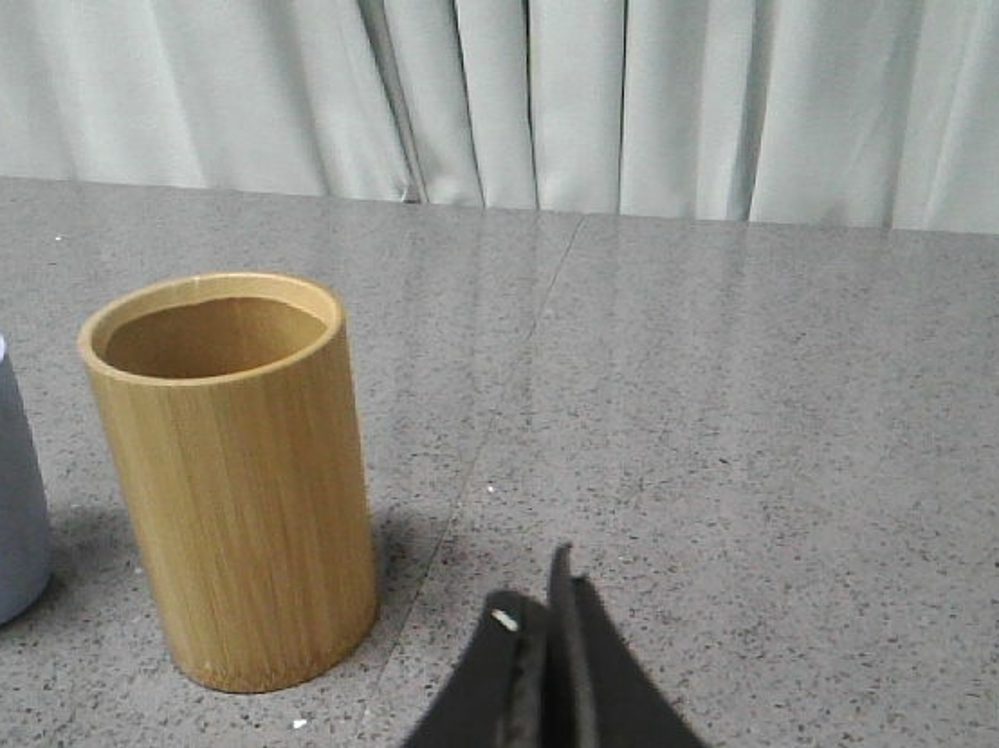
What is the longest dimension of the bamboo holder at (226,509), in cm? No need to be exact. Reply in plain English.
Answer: The estimated length of the bamboo holder at (226,509) is 15 centimetres.
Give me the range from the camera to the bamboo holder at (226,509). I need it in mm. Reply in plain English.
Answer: Relative to the camera, the bamboo holder at (226,509) sits at a depth of 280 millimetres.
